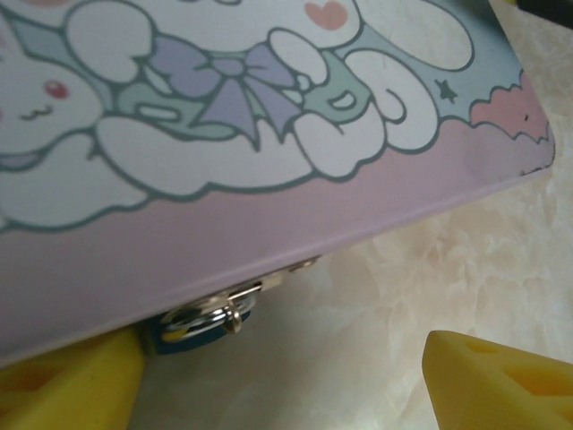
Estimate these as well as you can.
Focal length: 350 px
farther from lens, the point at [380, 339] or the point at [458, 230] ... the point at [458, 230]
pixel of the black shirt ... no black shirt visible
padlock (x, y) ... [191, 323]
